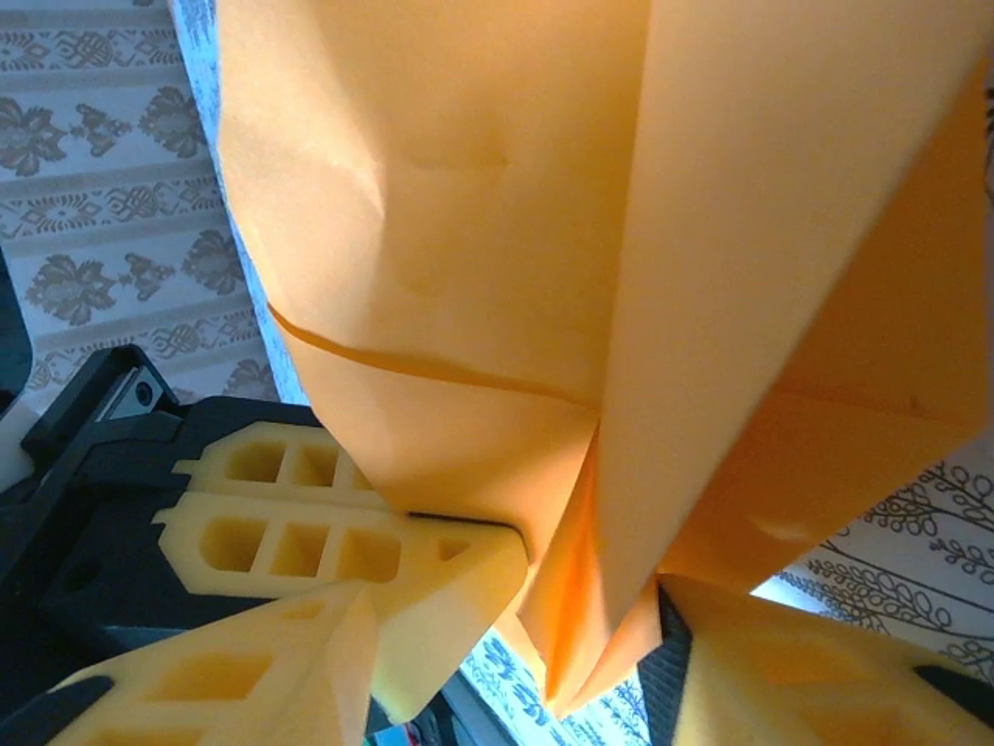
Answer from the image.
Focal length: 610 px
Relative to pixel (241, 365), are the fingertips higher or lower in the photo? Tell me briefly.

The fingertips are lower in the photo.

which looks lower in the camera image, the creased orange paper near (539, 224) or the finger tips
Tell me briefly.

In the camera image, the finger tips appear lower than the creased orange paper near (539, 224).

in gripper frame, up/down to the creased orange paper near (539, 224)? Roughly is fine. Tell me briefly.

Nudge it 2in up.

